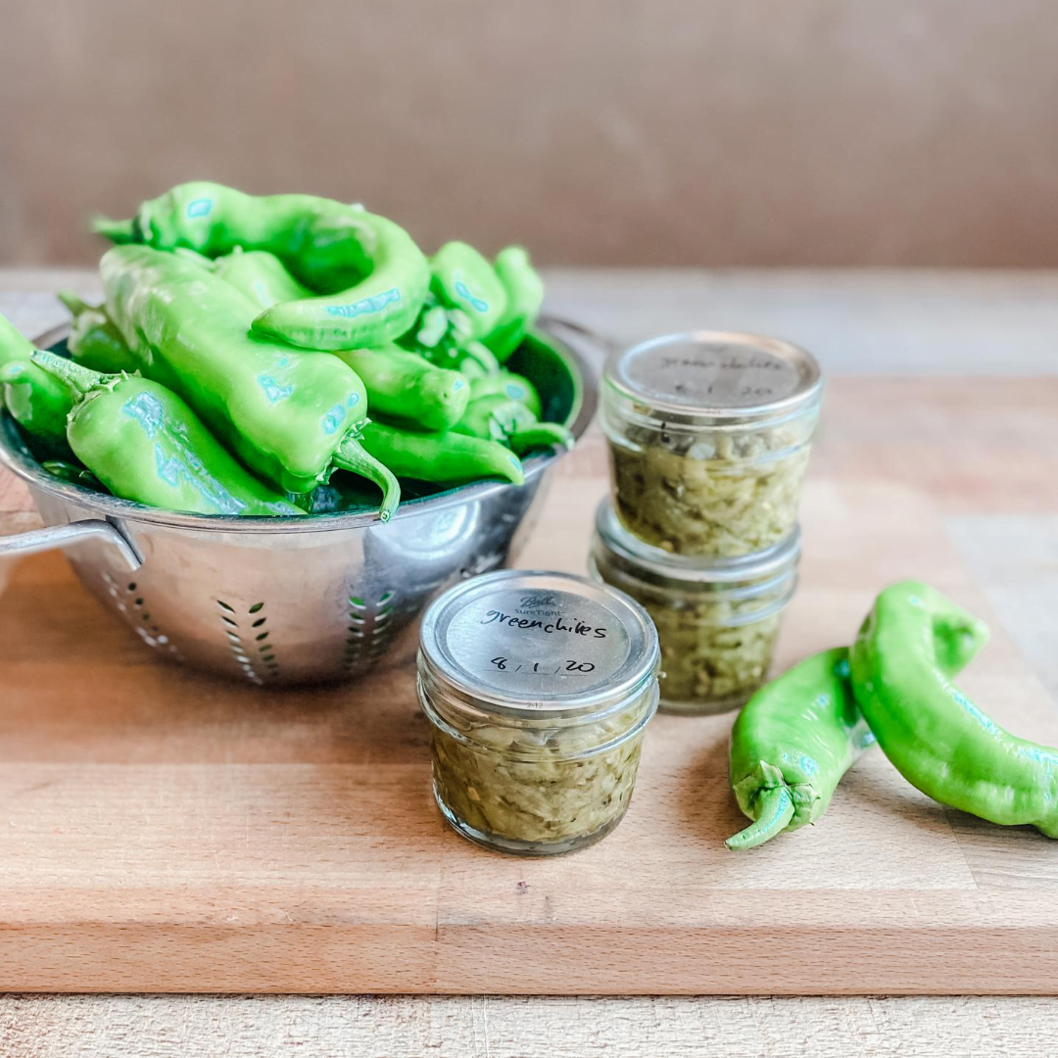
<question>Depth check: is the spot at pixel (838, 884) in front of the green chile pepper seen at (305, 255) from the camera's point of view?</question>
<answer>Yes.</answer>
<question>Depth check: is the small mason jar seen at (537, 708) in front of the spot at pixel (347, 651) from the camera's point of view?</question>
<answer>Yes.</answer>
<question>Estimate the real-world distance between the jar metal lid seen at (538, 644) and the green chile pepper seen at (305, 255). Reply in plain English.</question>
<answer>Roughly 7 inches.</answer>
